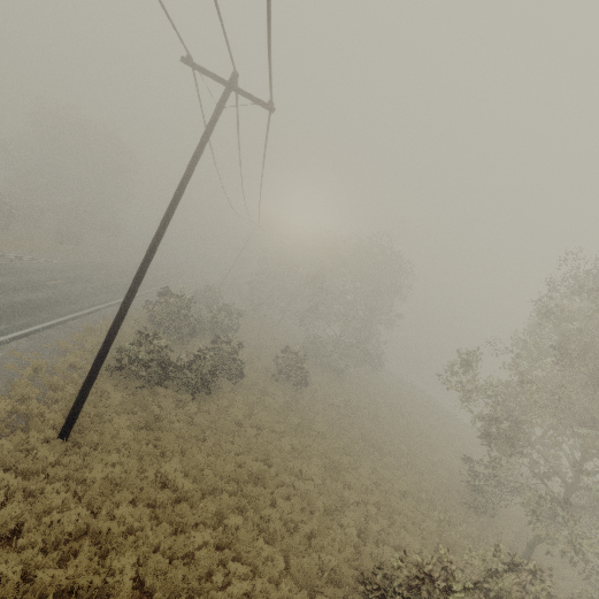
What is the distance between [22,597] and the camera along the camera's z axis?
7.18m

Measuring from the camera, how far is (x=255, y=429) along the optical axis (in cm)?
1738

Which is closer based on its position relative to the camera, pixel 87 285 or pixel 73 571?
pixel 73 571

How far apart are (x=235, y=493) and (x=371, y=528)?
511 centimetres

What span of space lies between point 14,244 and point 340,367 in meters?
30.3

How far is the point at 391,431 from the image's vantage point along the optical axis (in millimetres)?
26546

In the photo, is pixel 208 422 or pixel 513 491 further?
pixel 513 491

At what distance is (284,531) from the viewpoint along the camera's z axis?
37.2ft

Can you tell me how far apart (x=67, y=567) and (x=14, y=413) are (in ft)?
19.3

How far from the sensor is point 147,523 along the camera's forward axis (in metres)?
9.67

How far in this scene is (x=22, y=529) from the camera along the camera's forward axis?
8.44 meters

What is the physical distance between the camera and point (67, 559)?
8.25m

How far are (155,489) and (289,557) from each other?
14.7 ft

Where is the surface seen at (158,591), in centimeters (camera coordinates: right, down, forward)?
(-304, 632, 802)

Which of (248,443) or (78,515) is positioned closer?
(78,515)

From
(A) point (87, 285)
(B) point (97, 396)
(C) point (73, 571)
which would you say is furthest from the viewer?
(A) point (87, 285)

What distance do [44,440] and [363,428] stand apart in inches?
729

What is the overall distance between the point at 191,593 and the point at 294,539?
3.55 metres

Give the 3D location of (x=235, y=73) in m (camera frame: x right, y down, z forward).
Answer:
(-1.86, -6.63, 10.84)

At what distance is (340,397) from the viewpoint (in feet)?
94.1

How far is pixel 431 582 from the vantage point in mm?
8001

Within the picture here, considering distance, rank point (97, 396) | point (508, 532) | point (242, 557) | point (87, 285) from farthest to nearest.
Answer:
1. point (87, 285)
2. point (508, 532)
3. point (97, 396)
4. point (242, 557)
